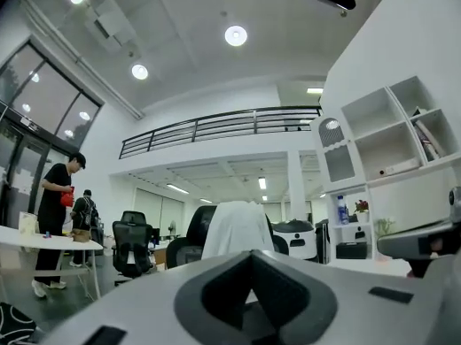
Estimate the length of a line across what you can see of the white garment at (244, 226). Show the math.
Physical size ≈ 24.4 cm
Edge pixels: (207, 231), (268, 224)
Apparent size = sqrt((268 - 207)^2 + (231 - 224)^2) = 61 px
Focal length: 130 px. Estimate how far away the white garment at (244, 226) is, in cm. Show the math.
Depth = focal length * physical size / apparent size = 130 * 24.4 / 61 = 52.0 cm
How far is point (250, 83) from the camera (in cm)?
342.7
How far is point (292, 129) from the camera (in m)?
2.912
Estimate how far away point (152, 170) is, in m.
3.256
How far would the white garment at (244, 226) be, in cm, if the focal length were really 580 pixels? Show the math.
Depth = focal length * physical size / apparent size = 580 * 24.4 / 61 = 232.0 cm
